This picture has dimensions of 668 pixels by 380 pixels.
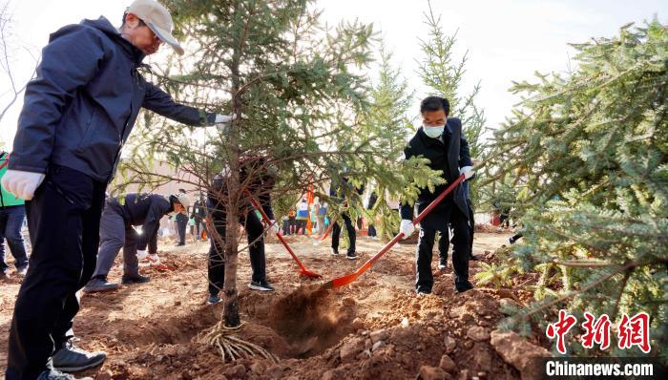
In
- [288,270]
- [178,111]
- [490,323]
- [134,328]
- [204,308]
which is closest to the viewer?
[490,323]

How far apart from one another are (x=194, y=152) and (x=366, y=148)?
132cm

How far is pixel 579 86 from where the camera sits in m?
2.68

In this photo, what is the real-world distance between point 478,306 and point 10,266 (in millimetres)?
8829

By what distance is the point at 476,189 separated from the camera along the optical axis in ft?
11.9

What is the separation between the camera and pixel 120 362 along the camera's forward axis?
2621 mm

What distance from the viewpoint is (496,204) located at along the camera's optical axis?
130 inches

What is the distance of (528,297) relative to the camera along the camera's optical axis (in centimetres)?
304

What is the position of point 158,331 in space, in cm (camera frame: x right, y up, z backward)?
(-167, -135, -376)

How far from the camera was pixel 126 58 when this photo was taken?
2418 millimetres

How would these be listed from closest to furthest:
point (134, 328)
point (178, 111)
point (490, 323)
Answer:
point (490, 323)
point (178, 111)
point (134, 328)

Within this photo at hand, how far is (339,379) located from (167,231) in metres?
20.3

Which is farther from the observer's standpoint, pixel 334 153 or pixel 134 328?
pixel 134 328

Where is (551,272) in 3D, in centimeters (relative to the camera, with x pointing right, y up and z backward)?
(174, -66, -316)

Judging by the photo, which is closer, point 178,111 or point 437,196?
point 178,111

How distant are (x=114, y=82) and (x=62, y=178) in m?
0.63

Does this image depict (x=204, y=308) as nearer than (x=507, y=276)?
No

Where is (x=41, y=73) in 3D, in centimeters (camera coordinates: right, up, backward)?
(-150, 59, -202)

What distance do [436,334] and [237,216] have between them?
5.83ft

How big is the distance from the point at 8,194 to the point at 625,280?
24.6 ft

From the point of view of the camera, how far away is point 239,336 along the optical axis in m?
3.10

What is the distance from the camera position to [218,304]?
450 cm

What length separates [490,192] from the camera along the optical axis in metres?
3.48
